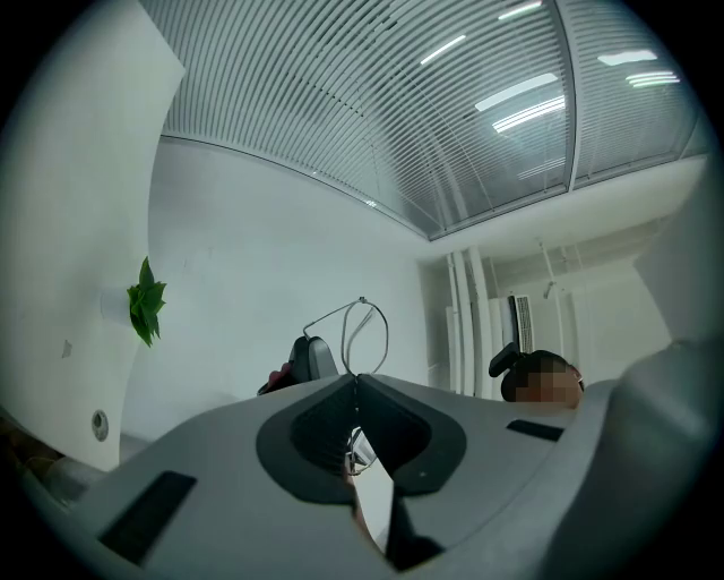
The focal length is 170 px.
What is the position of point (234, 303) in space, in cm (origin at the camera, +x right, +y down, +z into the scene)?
(-55.3, 5.3, 63.3)

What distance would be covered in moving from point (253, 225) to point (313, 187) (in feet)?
1.138

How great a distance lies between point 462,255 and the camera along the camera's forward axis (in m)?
1.485

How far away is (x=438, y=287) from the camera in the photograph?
1.961m

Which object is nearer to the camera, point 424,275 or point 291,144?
point 291,144

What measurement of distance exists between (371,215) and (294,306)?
680 millimetres

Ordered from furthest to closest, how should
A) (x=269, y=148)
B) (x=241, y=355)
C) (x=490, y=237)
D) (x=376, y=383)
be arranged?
1. (x=490, y=237)
2. (x=241, y=355)
3. (x=269, y=148)
4. (x=376, y=383)

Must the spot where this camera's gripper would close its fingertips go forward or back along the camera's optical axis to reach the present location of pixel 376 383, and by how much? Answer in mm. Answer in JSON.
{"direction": "back", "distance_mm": 21}

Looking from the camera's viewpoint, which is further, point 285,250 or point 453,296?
point 453,296

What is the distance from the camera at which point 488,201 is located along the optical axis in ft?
2.829

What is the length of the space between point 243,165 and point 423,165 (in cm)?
78.3

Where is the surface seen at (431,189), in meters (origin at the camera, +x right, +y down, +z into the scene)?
(0.370, -0.549, 0.814)

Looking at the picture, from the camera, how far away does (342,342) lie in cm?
95.7

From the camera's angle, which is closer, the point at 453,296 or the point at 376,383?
the point at 376,383

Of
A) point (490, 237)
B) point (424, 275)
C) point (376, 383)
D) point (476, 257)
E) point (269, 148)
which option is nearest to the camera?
point (376, 383)

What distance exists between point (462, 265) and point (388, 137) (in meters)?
1.304

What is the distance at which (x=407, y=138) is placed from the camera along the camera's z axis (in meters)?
0.519

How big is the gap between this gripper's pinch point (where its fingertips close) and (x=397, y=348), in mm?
1284

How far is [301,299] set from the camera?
2.788 ft

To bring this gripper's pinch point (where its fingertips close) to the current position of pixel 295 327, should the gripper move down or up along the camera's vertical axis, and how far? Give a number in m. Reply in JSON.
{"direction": "down", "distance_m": 0.132}

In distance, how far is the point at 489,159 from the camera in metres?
0.560

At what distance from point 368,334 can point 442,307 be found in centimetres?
122.0

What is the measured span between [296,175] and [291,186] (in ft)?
0.233

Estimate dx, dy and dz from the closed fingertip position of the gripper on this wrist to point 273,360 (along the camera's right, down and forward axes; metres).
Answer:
(-0.423, 0.270, 0.592)

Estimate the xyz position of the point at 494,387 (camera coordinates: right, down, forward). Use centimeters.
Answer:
(111.6, 82.7, 112.2)

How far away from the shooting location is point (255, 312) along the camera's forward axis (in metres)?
0.688

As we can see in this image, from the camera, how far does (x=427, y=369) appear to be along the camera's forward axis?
1561 millimetres
